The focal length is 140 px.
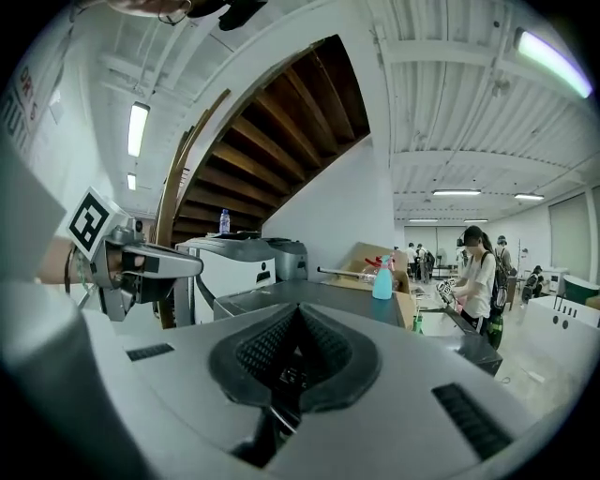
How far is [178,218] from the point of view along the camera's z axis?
1.40 metres

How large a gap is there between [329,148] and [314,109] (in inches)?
22.82

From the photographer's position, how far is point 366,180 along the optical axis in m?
1.67

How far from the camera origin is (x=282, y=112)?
1.03 meters

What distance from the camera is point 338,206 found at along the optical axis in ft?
5.75

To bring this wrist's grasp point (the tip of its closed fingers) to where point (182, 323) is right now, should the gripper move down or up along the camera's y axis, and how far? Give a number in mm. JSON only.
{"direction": "down", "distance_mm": 556}

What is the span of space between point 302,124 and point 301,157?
1.318ft

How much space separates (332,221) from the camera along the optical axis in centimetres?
176.7

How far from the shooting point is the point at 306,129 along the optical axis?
1292 mm

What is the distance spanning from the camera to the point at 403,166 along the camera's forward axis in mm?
2267

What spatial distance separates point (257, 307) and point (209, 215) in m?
1.63

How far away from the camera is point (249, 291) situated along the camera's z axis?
1.928 feet

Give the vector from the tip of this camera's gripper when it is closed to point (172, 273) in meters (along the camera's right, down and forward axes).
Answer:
(-0.157, -0.006, 0.036)

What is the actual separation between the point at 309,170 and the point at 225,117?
4.120 ft

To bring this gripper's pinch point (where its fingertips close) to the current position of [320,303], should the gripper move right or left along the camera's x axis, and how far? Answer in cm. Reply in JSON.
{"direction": "right", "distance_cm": 8.2}

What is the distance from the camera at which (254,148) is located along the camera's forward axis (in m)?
1.22

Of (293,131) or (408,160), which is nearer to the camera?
(293,131)

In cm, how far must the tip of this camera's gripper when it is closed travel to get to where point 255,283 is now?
76.4

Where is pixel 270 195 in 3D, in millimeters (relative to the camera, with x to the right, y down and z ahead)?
(-423, -588, 1957)

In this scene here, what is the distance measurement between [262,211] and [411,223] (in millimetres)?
6575

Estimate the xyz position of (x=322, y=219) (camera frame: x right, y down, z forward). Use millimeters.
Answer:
(283, -218, 1815)

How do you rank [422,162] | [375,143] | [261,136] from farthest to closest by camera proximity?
[422,162] → [375,143] → [261,136]

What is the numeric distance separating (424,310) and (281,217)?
1.97 metres

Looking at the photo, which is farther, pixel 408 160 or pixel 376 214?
pixel 408 160

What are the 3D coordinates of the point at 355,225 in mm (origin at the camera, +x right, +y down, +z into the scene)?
(688, -139, 1687)

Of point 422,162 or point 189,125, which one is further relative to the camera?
point 422,162

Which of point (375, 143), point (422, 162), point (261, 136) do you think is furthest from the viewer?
point (422, 162)
